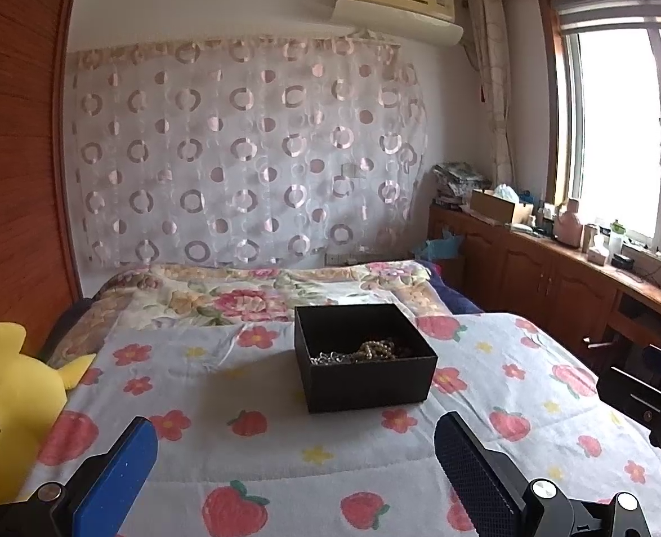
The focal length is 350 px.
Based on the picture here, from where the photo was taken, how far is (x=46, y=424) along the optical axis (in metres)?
0.41

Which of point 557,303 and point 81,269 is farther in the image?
point 81,269

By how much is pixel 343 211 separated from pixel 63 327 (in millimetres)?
1762

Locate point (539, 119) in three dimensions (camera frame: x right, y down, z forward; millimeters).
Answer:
(1318, -980, 1753)

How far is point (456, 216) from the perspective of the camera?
2.11 metres

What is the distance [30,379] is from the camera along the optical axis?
0.43 metres

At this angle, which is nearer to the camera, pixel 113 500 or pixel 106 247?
pixel 113 500

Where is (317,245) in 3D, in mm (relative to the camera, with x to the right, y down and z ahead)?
(-82, -153, 2286)

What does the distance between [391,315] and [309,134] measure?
1.86 meters

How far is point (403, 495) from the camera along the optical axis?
0.727 ft

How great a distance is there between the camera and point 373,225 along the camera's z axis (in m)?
2.32

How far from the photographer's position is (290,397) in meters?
0.33

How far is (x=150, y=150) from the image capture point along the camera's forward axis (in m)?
1.81

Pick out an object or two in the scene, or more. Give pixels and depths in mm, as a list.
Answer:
- black open box (367,377): 308 mm
- floral quilt (269,291): 1312 mm

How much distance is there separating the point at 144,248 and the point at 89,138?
825mm

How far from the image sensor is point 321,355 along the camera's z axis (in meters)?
0.38

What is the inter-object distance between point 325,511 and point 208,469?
4.02 inches

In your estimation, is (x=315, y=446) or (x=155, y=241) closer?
(x=315, y=446)
